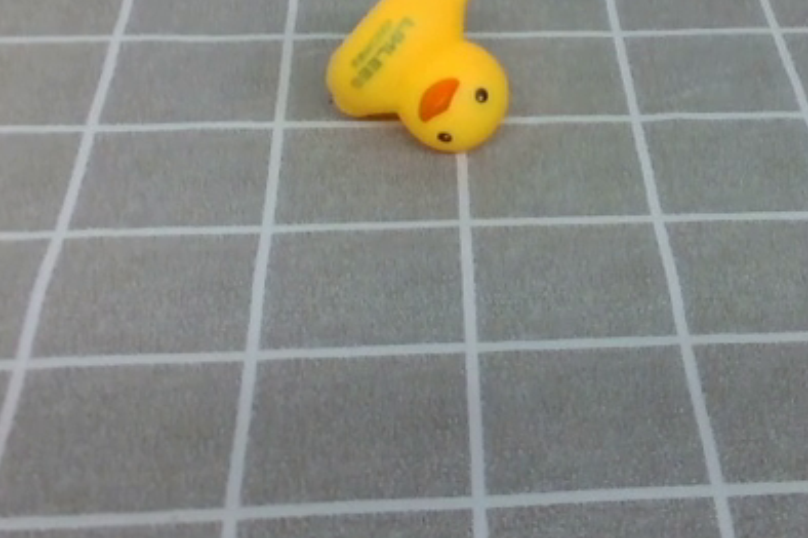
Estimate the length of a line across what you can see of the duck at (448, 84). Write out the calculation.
Physical size ≈ 4.5 cm
Edges: (369, 13), (497, 128)
Apparent size = sqrt((497 - 369)^2 + (128 - 13)^2) = 172 px
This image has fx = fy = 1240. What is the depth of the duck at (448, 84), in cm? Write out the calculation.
Distance = focal length * physical size / apparent size = 1240 * 4.5 / 172 = 32.4 cm
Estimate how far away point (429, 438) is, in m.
0.27
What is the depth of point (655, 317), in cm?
29.3
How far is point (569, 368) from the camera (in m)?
0.28
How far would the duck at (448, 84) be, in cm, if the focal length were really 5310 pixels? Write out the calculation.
Distance = focal length * physical size / apparent size = 5310 * 4.5 / 172 = 138.9 cm
